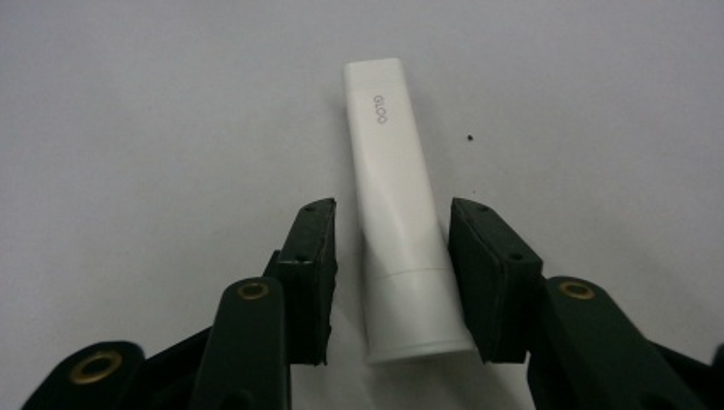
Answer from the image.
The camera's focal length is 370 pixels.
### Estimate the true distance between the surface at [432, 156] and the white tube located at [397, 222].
5.2 centimeters.

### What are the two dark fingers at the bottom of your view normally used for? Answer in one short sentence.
They are normally used for grasping and holding objects.

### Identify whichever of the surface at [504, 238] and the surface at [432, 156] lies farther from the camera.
The surface at [432, 156].

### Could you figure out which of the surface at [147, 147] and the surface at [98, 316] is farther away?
The surface at [147, 147].

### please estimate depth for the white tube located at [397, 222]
8.2 centimeters.

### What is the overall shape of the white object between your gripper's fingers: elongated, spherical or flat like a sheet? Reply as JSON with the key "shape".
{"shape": "elongated"}

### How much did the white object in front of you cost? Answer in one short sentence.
I can't tell its price from the photo.

